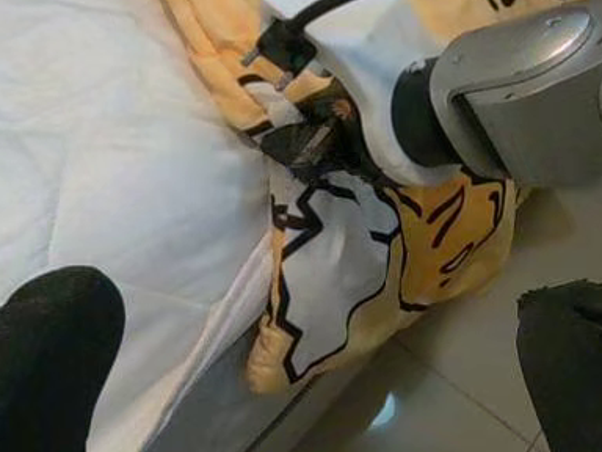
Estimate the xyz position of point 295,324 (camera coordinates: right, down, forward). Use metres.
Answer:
(-0.003, 0.053, 0.343)

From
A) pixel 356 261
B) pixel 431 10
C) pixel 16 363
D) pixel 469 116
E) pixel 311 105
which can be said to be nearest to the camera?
pixel 16 363

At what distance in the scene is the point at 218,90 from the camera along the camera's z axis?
1.140 ft

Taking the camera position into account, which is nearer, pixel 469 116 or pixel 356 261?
pixel 469 116

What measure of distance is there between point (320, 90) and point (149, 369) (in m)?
0.16

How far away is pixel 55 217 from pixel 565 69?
229mm

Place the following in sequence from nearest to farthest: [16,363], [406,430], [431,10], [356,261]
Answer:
[16,363]
[356,261]
[431,10]
[406,430]

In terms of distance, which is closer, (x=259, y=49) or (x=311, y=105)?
(x=259, y=49)

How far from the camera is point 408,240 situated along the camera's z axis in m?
0.42

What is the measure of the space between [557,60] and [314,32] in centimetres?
8.8

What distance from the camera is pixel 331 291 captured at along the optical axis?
1.161ft

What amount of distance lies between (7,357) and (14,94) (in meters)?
0.31

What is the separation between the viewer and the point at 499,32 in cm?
24.0

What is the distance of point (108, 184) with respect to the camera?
321 mm

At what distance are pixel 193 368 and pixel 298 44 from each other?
0.16 m

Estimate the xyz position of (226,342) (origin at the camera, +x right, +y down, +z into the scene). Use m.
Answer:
(-0.039, 0.061, 0.327)

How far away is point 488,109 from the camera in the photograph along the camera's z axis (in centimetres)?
23.0

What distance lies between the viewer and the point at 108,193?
0.32 meters

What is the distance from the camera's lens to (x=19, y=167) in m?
0.32

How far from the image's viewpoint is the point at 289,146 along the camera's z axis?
320 millimetres

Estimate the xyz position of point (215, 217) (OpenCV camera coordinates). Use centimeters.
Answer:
(-4.5, -0.4, 33.3)

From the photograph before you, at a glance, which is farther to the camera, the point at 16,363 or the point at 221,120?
the point at 221,120

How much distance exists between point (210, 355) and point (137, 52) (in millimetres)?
182
